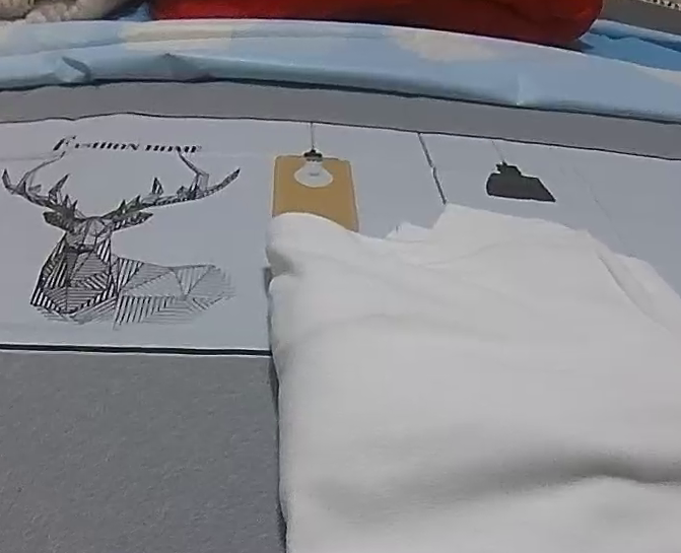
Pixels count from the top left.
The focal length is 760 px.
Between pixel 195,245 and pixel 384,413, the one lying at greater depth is pixel 195,245.
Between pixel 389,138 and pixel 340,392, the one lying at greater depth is pixel 389,138.
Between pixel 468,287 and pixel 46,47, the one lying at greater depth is pixel 46,47.
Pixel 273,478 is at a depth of 337 millimeters.
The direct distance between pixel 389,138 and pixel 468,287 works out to 304 millimeters.
